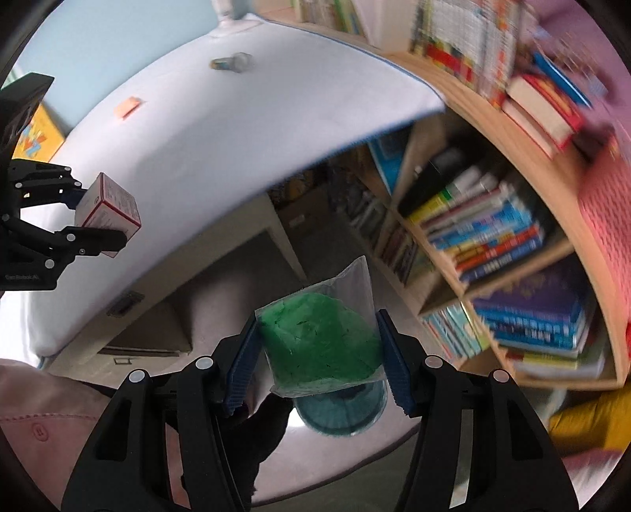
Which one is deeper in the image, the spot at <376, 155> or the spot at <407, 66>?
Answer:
The spot at <376, 155> is the more distant one.
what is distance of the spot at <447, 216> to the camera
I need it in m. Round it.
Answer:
Depth: 0.44 metres.
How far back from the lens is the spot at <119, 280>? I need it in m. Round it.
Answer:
That's 0.16 metres.
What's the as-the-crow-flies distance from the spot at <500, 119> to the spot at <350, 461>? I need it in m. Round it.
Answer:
roughly 1.05 metres
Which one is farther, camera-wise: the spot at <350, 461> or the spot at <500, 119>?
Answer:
The spot at <350, 461> is farther.
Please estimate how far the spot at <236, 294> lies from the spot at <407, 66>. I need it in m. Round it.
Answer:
About 0.90 metres.
